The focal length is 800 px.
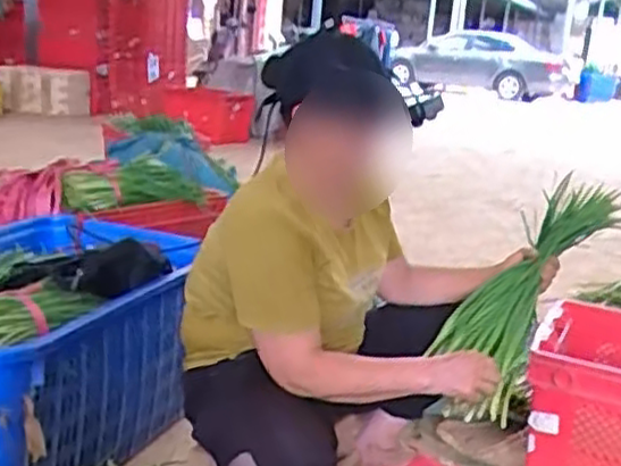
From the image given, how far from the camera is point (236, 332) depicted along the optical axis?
4.485 feet

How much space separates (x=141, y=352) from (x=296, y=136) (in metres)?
0.544

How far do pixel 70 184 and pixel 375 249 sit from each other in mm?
1368

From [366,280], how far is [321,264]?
121 mm

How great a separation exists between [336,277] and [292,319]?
0.406 ft

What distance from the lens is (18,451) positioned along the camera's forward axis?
1.299 m

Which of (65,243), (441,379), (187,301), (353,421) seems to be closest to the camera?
(441,379)

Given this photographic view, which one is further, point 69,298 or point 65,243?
point 65,243

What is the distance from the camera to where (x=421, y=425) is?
1.872 m

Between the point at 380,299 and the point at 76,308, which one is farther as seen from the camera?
the point at 380,299

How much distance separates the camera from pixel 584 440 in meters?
1.574

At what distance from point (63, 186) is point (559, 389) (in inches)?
65.95

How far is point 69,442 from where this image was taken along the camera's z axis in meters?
1.428

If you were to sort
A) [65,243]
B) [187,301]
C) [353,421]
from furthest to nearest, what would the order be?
[65,243]
[353,421]
[187,301]

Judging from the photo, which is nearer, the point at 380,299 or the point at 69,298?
the point at 69,298

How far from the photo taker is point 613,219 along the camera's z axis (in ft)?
5.003

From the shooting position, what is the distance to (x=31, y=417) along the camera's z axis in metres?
1.241

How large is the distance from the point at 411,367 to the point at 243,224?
1.203ft

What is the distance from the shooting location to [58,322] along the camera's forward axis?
1.394 metres

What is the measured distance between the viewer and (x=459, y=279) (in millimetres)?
1628

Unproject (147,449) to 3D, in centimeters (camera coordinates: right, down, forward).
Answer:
(-33.0, 43.7, 162.6)

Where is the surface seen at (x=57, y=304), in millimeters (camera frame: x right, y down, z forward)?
(-441, 124, 1412)

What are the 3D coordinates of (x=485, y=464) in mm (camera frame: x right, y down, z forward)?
(393, 520, 1779)
